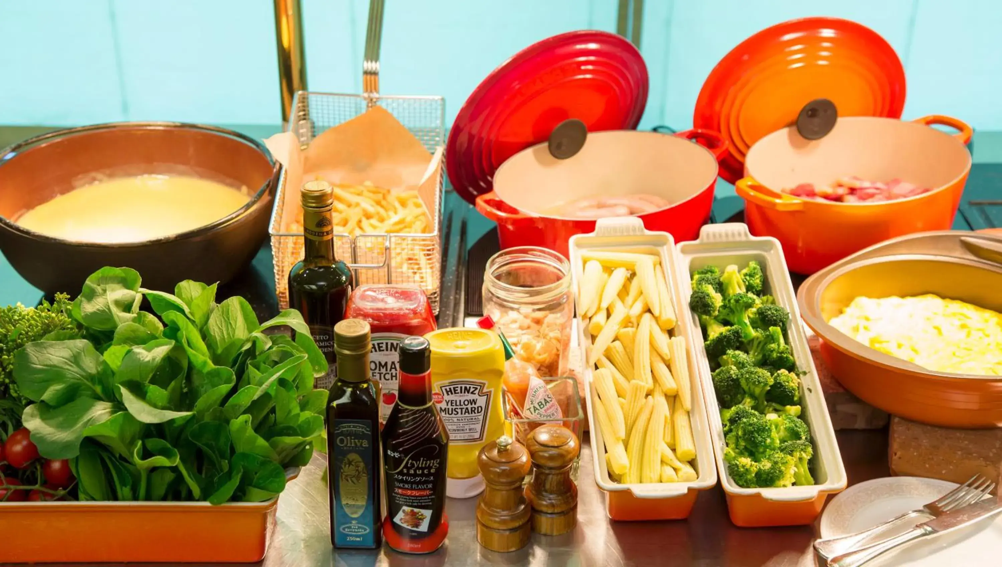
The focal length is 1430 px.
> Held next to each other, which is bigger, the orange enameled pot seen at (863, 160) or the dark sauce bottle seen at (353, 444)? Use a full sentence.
Going by longest dimension, the larger of the orange enameled pot seen at (863, 160) and the dark sauce bottle seen at (353, 444) is the orange enameled pot.
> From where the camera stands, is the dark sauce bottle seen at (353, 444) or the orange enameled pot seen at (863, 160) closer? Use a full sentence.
Between the orange enameled pot seen at (863, 160) and the dark sauce bottle seen at (353, 444), the nearer to the camera turns out to be the dark sauce bottle.
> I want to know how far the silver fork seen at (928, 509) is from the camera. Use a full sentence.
The distance from the camera to the silver fork seen at (928, 509) is 4.7 feet.
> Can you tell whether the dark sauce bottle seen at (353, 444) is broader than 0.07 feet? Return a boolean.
True
